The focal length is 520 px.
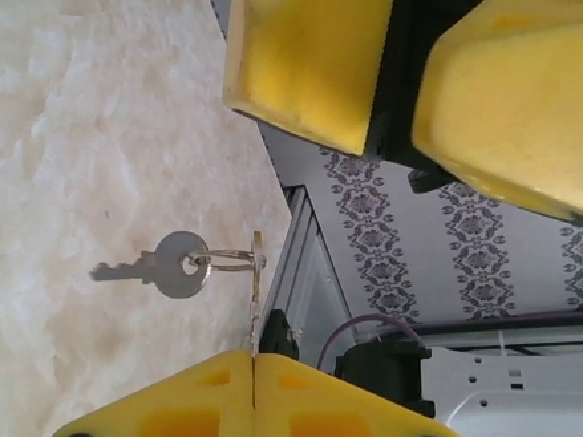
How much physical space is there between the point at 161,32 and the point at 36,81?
0.527 feet

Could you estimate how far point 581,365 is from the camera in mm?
392

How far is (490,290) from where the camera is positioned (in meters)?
0.752

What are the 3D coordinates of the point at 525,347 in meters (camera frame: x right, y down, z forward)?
(0.319, 0.176, 0.750)

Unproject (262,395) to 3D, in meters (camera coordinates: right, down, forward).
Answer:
(-0.004, 0.025, 0.076)

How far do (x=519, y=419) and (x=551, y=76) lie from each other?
37.4 centimetres

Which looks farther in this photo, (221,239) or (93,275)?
(221,239)

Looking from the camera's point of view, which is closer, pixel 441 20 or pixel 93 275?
pixel 441 20

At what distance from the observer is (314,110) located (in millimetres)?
113

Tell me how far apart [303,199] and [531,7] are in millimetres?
611

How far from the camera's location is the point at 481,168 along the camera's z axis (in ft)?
0.254

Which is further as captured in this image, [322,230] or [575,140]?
[322,230]

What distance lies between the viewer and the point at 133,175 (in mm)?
349

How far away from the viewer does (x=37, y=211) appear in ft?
0.865

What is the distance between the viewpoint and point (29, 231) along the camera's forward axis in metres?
0.257

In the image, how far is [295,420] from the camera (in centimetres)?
7.0

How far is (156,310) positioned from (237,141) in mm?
223
